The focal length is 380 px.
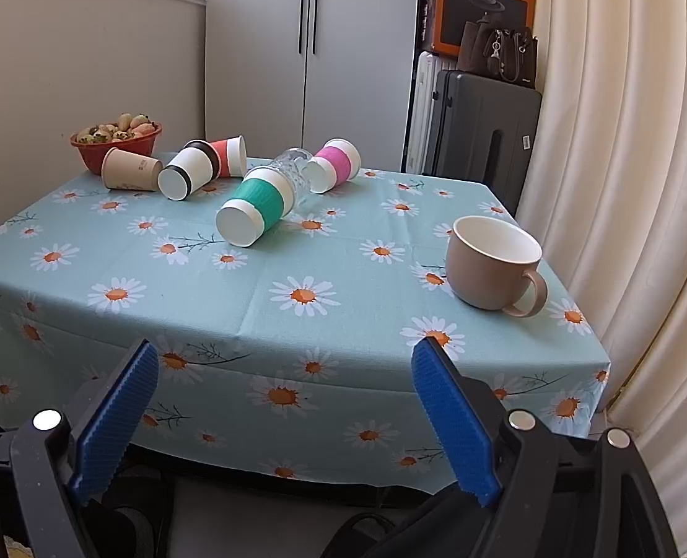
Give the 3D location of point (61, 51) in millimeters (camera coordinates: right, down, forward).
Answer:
(-711, -588, 649)

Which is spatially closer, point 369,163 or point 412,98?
point 412,98

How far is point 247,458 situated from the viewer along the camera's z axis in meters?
0.41

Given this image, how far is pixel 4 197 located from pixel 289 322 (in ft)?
2.61

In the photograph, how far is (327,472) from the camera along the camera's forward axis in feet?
1.36

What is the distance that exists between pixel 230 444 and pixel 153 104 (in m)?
1.34

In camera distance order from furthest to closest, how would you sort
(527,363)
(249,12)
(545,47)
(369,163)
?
(369,163)
(249,12)
(545,47)
(527,363)

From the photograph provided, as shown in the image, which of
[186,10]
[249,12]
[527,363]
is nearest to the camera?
[527,363]

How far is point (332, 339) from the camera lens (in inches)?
12.57

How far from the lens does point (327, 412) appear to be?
0.34 meters

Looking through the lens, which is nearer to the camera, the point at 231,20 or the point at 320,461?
the point at 320,461

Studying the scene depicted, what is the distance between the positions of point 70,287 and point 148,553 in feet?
1.28

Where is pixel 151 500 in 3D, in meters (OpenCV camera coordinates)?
(-0.278, 0.355, 0.463)

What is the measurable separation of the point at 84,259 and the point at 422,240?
416 mm

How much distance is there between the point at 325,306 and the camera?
35.5 centimetres

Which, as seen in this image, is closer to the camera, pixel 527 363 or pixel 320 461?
pixel 527 363

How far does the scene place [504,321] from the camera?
1.190 ft

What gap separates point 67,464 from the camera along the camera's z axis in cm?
5.6

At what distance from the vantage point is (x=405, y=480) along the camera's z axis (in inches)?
16.39

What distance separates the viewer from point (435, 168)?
140.2 cm

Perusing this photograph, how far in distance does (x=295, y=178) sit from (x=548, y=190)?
1.08 metres

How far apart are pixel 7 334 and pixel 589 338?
26.44 inches

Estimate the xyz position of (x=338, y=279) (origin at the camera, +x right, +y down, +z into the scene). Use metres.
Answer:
(-0.005, 0.001, 0.395)
